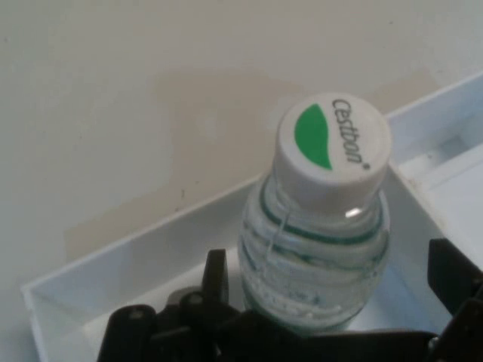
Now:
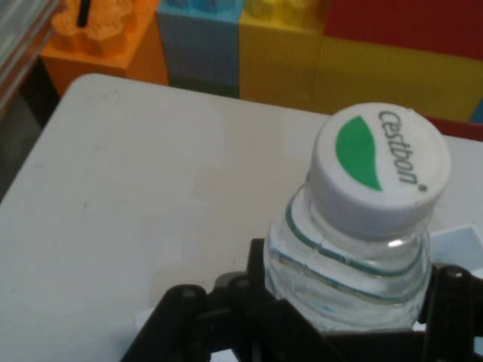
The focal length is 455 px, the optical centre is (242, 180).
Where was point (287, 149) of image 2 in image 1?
[230, 40]
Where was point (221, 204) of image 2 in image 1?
[153, 125]
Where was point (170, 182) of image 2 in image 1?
[76, 110]
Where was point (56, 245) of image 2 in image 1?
out of view
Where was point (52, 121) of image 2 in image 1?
out of view
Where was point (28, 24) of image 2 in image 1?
out of view
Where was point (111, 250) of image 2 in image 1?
[4, 214]
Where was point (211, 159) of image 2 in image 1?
[129, 70]
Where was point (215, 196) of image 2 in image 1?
[143, 116]
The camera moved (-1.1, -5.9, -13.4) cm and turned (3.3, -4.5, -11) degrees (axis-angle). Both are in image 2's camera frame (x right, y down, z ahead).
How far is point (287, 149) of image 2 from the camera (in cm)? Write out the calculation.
Match in image 1: (230, 40)
Lens distortion: small
With the camera's turn undone = (230, 40) rotated by (-3.3, 4.5, 11) degrees = (290, 71)
Shift in y = 71 - 149 = -78 px
Pixels from centre = 71 - 180 = -109 px
Depth = (focal length * move down - pixels from centre * move ahead) / shift = (455 * (-5.9) - (-109) * (-13.4)) / (-78) = (-2684.5 - 1460.6) / (-78) = -4145.1 / (-78) = 53.1 cm
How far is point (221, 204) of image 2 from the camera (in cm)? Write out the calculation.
Match in image 1: (153, 125)
Lens distortion: small
With the camera's turn undone = (153, 125) rotated by (-3.3, 4.5, 11) degrees = (199, 139)
Shift in y = 139 - 204 = -65 px
Pixels from centre = 139 - 180 = -41 px
Depth = (focal length * move down - pixels from centre * move ahead) / shift = (455 * (-5.9) - (-41) * (-13.4)) / (-65) = (-2684.5 - 549.4) / (-65) = -3233.9 / (-65) = 49.8 cm
